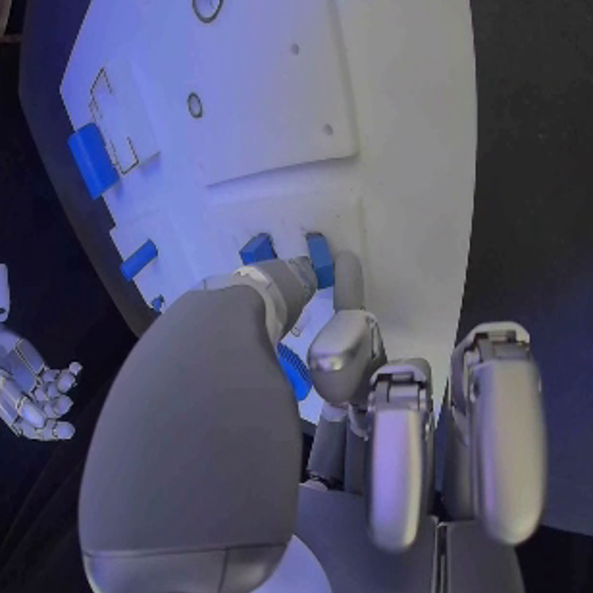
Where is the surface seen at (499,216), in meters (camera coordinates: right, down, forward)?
(0.084, -0.029, 0.087)

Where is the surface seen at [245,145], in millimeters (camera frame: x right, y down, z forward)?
(-26, -63, 127)

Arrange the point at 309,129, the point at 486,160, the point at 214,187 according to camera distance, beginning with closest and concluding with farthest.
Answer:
the point at 486,160, the point at 309,129, the point at 214,187

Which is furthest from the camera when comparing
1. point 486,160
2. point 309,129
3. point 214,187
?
point 214,187

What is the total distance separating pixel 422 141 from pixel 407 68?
0.076 feet

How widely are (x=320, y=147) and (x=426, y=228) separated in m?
0.054

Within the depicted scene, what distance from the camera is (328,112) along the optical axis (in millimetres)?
99

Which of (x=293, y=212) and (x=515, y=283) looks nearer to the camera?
(x=515, y=283)

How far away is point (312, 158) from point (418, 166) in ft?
0.150

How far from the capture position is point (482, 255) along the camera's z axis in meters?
0.099

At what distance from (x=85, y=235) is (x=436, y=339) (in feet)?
1.941

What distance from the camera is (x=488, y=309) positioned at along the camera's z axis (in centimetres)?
10.8

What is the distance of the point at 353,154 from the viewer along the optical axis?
0.350ft

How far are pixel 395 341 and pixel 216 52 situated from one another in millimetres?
159

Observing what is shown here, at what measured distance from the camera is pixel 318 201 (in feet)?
0.413

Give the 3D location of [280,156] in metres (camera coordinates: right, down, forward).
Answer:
(-0.008, -0.054, 0.120)

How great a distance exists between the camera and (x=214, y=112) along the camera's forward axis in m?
0.125

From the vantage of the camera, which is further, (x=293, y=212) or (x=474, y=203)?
(x=293, y=212)

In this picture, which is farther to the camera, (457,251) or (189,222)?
(189,222)

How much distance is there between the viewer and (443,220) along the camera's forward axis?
10.0cm

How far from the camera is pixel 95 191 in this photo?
207 mm

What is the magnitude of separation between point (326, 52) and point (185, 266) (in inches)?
7.65

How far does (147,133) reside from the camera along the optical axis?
160 millimetres
